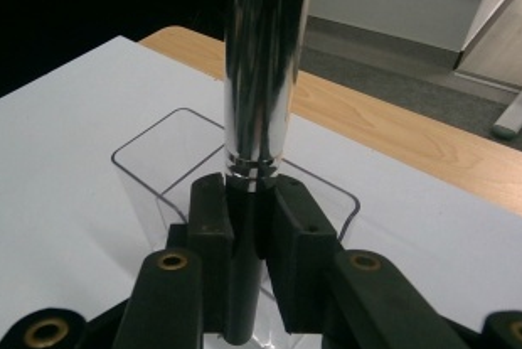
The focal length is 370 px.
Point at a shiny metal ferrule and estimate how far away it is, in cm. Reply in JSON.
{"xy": [268, 7], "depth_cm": 6.6}
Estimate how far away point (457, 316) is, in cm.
23.0
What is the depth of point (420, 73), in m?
1.520
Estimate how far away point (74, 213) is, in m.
0.322
